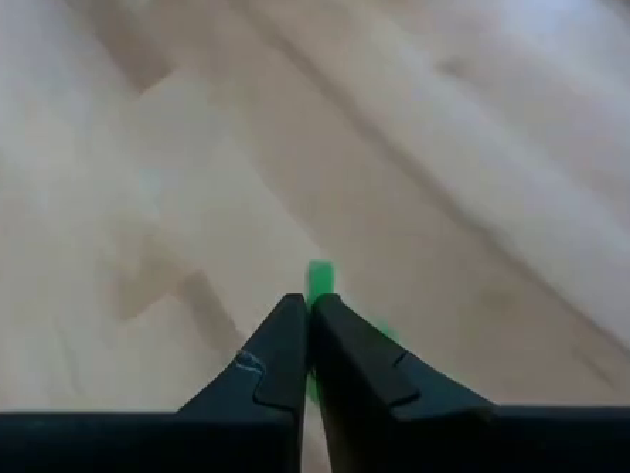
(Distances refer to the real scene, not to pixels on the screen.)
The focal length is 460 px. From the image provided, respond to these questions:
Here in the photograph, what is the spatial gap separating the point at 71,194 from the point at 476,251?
0.589ft

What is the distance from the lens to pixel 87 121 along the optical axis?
0.733 ft

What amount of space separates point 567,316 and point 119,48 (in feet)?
0.79

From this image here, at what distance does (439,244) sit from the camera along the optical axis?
7.00 inches

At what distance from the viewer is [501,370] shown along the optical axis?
0.16m

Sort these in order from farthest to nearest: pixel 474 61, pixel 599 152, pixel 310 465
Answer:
pixel 474 61
pixel 599 152
pixel 310 465

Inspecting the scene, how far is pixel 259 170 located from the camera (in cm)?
20.0

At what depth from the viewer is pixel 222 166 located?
203 mm

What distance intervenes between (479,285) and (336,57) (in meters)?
0.12

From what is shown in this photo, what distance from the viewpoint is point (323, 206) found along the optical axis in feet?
0.62

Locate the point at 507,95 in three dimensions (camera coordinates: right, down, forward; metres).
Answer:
(0.079, -0.058, 0.198)

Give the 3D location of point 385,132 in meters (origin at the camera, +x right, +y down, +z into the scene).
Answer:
(0.029, -0.044, 0.199)

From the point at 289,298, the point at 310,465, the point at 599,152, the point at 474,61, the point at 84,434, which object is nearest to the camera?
the point at 84,434

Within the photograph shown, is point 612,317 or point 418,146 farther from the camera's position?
point 418,146

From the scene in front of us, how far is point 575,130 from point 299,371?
16.9 cm

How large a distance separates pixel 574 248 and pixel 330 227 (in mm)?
87

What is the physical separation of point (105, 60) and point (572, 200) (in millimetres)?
230

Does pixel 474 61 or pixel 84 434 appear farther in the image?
pixel 474 61

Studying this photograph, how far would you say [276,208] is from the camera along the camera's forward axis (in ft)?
0.63

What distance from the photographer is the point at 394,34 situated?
0.712 feet

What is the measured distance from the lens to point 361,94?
207 millimetres

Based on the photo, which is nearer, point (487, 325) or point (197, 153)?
point (487, 325)

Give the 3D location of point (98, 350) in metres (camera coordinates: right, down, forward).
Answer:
(-0.088, 0.046, 0.179)
